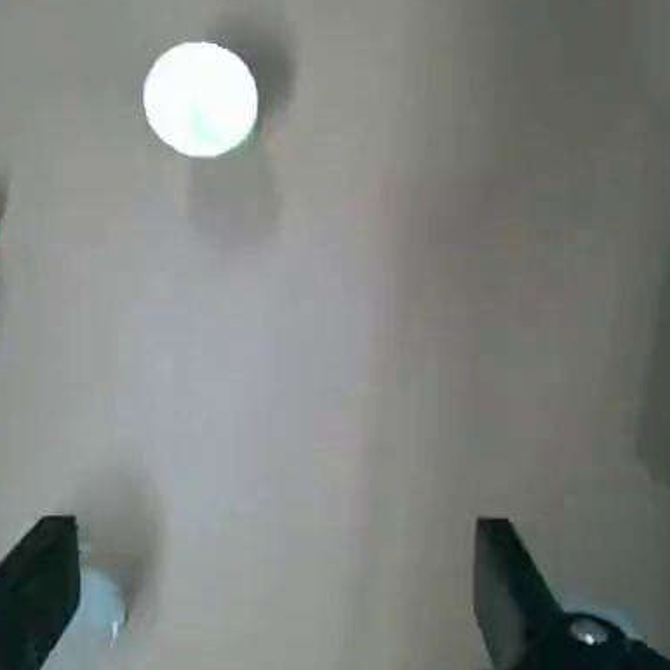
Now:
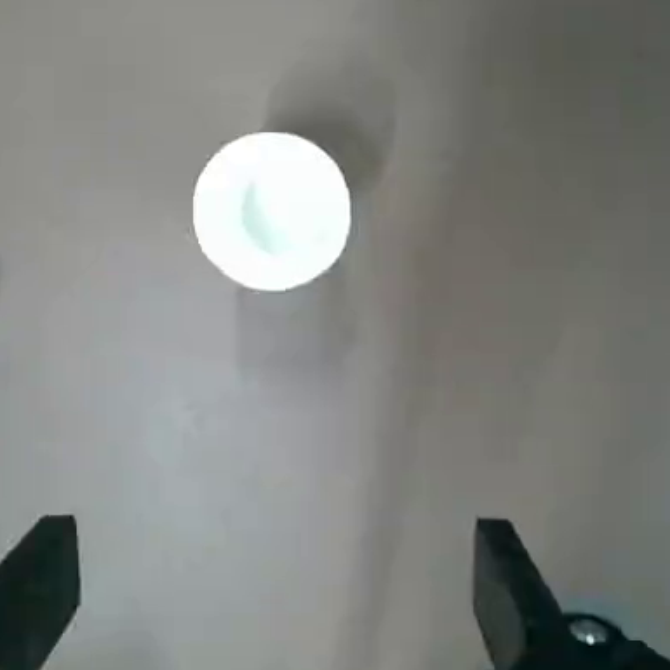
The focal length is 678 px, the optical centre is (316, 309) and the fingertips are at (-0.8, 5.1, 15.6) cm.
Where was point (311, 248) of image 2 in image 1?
[231, 124]
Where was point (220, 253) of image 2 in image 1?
[166, 131]
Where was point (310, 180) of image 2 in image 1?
[225, 74]
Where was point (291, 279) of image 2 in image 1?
[219, 147]
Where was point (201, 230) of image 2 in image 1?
[152, 115]
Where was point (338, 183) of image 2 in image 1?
[246, 75]
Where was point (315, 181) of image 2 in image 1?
[229, 75]
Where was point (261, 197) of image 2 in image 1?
[193, 88]
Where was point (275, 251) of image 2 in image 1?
[205, 126]
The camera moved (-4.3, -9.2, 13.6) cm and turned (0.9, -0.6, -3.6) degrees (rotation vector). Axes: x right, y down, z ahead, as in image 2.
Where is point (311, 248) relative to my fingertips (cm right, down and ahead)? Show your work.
Match in image 1: (231, 124)
Lens distortion: small
With the camera's turn undone = (231, 124) rotated by (-0.9, 0.6, 3.6) degrees = (250, 131)
Shift in y = 131 - 248 = -117 px
Pixels from centre = 131 - 309 = -178 px
Depth = (focal length × move down - pixels from centre × move ahead) / shift = (678 × (-9.2) - (-178) × 13.6) / (-117) = (-6237.6 - (-2420.8)) / (-117) = -3816.8 / (-117) = 32.6 cm
Right of the camera = (x - centre x) × depth / focal length = (311 - 316) × 32.6 / 678 = -0.2 cm
Down from the camera = (y - centre y) × depth / focal length = (248 - 309) × 32.6 / 678 = -2.9 cm
From the fingertips = (right, down, depth) - fingertips = (-0.2, -2.9, 32.6) - (-0.8, 5.1, 15.6) = (0.6, -8.0, 17.0) cm
Is that point where the fingertips would close? no
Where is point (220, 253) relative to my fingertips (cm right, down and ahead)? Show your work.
Match in image 1: (166, 131)
Lens distortion: small
With the camera's turn undone = (166, 131) rotated by (-0.9, 0.6, 3.6) degrees = (185, 134)
Shift in y = 134 - 253 = -119 px
Pixels from centre = 134 - 309 = -175 px
Depth = (focal length × move down - pixels from centre × move ahead) / shift = (678 × (-9.2) - (-175) × 13.6) / (-119) = (-6237.6 - (-2380)) / (-119) = -3857.6 / (-119) = 32.4 cm
Right of the camera = (x - centre x) × depth / focal length = (220 - 316) × 32.4 / 678 = -4.6 cm
Down from the camera = (y - centre y) × depth / focal length = (253 - 309) × 32.4 / 678 = -2.7 cm
From the fingertips = (right, down, depth) - fingertips = (-4.6, -2.7, 32.4) - (-0.8, 5.1, 15.6) = (-3.8, -7.8, 16.8) cm
Is that point where the fingertips would close? no
